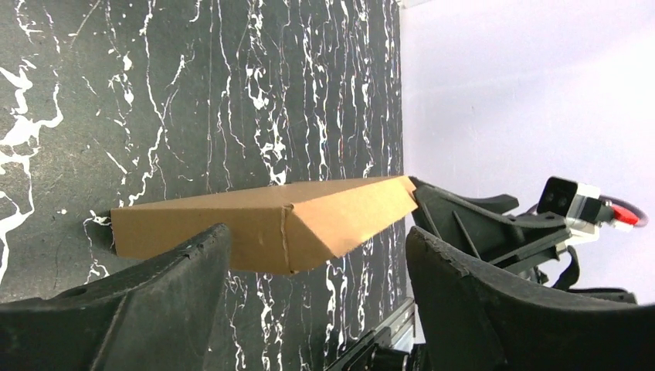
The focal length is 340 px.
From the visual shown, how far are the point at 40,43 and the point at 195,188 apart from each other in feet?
0.413

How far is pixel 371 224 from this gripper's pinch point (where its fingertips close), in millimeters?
54

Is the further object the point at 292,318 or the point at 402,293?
the point at 402,293

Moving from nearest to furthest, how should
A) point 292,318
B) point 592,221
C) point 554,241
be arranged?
1. point 554,241
2. point 592,221
3. point 292,318

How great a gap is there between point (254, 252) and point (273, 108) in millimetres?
231

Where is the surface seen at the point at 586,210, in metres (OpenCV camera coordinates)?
(0.236, 0.019, 0.294)

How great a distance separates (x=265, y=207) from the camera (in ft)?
0.480

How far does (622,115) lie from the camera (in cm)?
64.0

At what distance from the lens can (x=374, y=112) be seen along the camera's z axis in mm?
627

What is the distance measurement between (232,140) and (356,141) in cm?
28.6

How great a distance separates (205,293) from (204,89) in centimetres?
20.4

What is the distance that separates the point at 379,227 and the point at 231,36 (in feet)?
0.729

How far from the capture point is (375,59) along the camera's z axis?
25.62 inches

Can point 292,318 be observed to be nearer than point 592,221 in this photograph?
No

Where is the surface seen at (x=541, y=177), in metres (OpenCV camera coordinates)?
(0.462, -0.024, 0.694)

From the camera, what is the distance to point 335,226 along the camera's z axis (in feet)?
0.521

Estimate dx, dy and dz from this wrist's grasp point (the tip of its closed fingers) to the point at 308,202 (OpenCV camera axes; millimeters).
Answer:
(-3, -11, 1)

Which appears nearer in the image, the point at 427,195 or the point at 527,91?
the point at 427,195

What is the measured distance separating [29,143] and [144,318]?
15.3cm

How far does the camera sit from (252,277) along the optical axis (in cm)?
31.6

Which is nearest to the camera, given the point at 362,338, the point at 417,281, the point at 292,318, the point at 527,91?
the point at 417,281

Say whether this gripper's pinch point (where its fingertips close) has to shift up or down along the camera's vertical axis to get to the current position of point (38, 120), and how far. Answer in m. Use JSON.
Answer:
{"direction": "up", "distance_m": 0.053}

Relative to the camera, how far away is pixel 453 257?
0.100 metres

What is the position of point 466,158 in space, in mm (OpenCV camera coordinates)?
(333, -70, 763)

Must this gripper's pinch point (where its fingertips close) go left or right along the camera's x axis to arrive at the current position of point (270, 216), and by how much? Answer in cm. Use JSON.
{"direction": "left", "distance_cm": 2.0}

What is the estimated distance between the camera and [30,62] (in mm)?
171

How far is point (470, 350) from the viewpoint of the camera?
8.2cm
